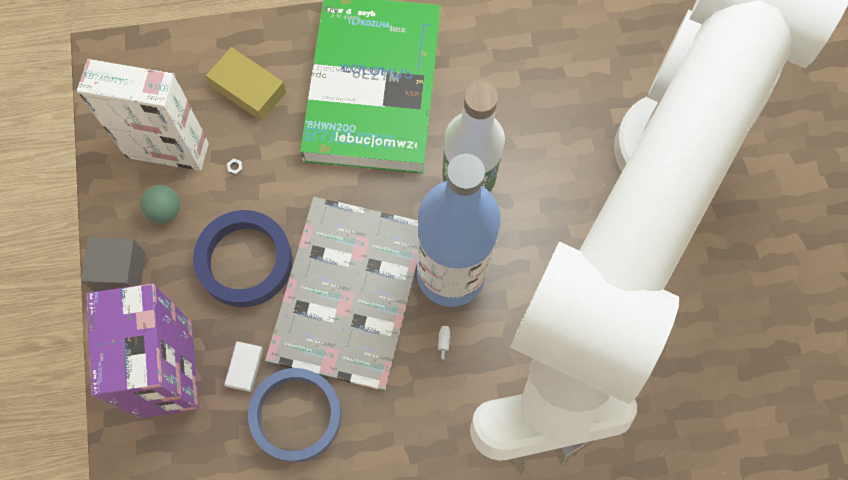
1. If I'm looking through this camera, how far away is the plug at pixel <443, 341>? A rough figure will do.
About 40 in
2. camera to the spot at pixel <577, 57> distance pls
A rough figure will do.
About 44 in
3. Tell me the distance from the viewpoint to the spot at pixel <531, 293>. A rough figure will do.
About 41 in
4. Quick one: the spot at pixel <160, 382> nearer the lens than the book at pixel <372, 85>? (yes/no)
Yes
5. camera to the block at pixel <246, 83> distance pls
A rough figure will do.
About 43 in
